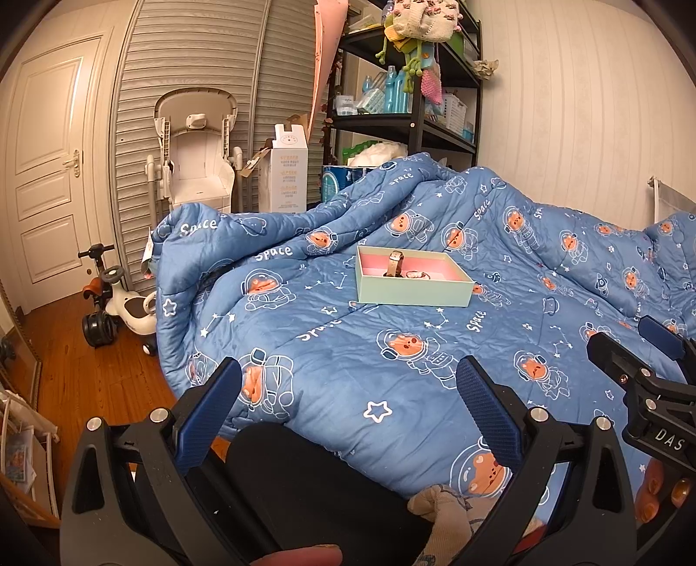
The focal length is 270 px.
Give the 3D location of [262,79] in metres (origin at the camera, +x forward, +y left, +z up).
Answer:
(1.287, 0.539, 1.287)

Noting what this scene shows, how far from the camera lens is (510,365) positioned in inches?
11.74

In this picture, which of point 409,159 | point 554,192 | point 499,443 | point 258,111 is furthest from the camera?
point 258,111

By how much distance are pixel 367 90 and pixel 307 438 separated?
1.301 m

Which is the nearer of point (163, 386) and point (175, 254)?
point (175, 254)

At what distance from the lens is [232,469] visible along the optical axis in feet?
0.635

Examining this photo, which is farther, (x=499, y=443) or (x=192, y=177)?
(x=192, y=177)

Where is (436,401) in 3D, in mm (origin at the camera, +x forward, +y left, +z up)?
(240, -90, -121)

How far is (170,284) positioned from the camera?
0.354 metres

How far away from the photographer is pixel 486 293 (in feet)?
1.610

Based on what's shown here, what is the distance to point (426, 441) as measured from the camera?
200 millimetres

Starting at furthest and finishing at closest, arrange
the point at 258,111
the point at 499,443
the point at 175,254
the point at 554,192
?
the point at 258,111, the point at 554,192, the point at 175,254, the point at 499,443

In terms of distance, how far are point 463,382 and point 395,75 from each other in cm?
117.4

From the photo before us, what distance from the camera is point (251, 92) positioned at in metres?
1.271

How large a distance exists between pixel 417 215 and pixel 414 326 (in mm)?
325

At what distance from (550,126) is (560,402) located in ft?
4.993

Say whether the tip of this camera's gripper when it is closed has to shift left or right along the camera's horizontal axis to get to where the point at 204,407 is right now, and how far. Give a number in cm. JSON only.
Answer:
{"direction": "left", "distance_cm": 4.9}

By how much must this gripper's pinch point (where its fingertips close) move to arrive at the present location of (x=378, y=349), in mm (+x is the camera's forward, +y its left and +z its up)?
(187, -39, -48)

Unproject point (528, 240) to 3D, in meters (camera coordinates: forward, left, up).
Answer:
(0.592, -0.488, 0.110)

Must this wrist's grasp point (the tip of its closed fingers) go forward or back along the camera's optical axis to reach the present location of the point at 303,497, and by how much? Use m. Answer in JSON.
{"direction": "forward", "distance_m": 0.039}

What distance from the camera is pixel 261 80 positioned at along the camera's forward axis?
1.285 metres

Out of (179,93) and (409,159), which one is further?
(179,93)

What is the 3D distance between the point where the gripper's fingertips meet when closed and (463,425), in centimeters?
17.3

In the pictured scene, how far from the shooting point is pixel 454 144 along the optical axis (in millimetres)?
1150

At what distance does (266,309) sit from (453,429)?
27.8cm

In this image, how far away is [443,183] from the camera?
63.7cm

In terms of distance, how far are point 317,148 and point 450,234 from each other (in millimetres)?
1175
